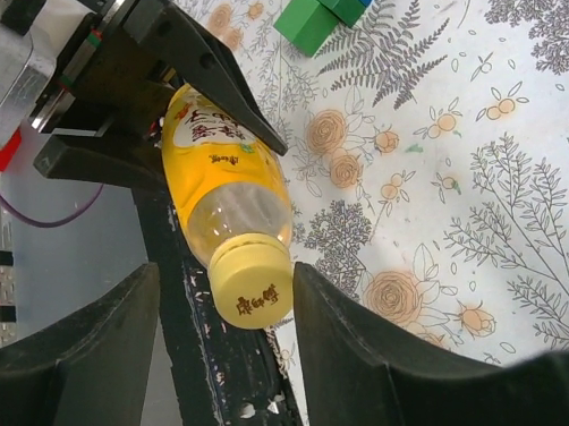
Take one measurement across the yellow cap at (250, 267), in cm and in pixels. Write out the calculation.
Physical size ~ 3.4 cm
Edge pixels: (250, 233), (250, 327)
Size in pixels = 327 - 233 = 94 px
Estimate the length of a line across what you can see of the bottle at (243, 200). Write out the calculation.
Physical size ~ 5.1 cm
Edge pixels: (179, 219), (286, 189)
Size in pixels = sqrt((286 - 179)**2 + (219 - 189)**2) = 111 px
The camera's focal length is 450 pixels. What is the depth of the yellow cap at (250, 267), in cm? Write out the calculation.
Distance = focal length * physical size / size in pixels = 450 * 3.4 / 94 = 16.3 cm
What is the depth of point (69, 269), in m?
0.656
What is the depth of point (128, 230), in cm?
56.1
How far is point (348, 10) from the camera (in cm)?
35.9
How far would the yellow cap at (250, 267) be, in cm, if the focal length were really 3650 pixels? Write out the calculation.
Distance = focal length * physical size / size in pixels = 3650 * 3.4 / 94 = 132.0 cm
